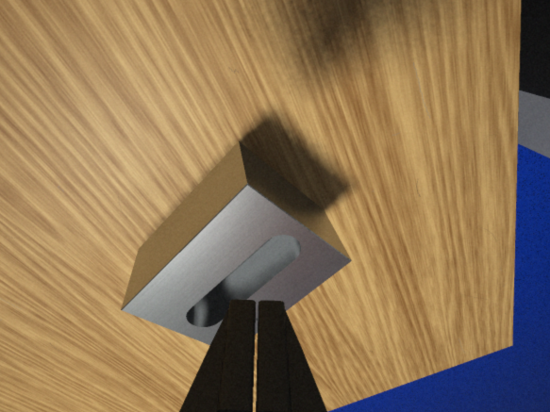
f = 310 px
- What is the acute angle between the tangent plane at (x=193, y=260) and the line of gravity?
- approximately 90°
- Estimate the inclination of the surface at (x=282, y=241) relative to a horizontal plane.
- approximately 90°
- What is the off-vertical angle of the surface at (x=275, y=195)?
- approximately 0°
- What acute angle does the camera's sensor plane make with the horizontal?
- approximately 36°
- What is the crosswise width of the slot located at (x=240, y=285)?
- approximately 1 inch
